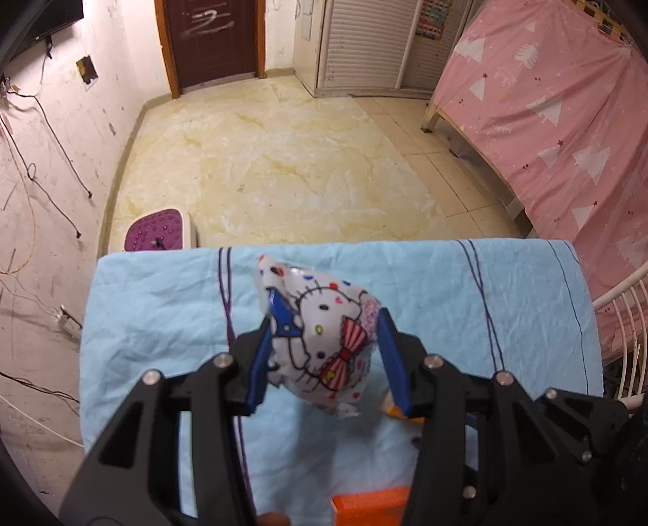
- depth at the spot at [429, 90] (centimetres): 193
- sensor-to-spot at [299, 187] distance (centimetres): 122
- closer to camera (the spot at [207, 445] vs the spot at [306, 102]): spot at [207, 445]
